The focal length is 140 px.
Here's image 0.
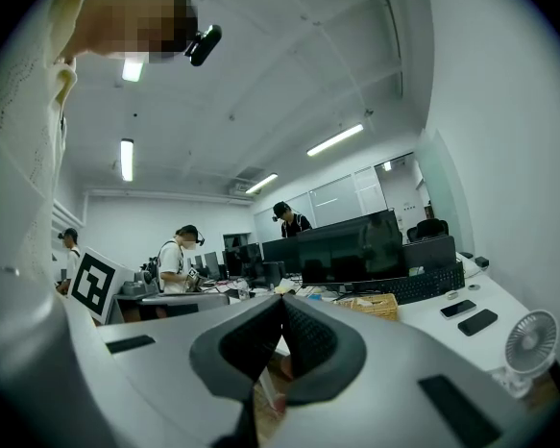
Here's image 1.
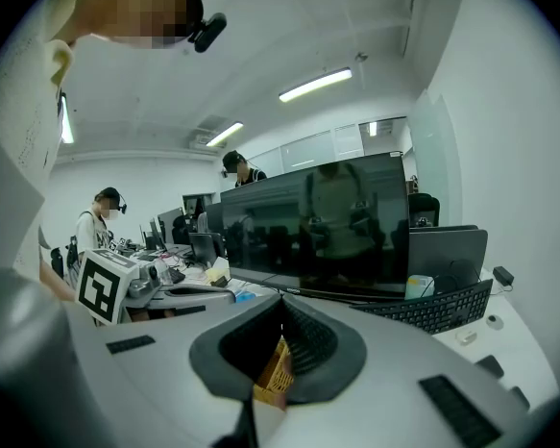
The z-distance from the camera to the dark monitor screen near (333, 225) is 35 cm.
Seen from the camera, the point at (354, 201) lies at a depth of 31 cm.
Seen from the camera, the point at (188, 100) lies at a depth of 206 cm.
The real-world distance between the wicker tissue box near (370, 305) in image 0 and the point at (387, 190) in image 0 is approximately 304 cm.
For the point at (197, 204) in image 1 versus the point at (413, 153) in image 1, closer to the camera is the point at (413, 153) in image 1.
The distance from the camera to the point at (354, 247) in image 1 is 32 cm.
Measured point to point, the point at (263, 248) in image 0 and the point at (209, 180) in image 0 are 345 cm apart.
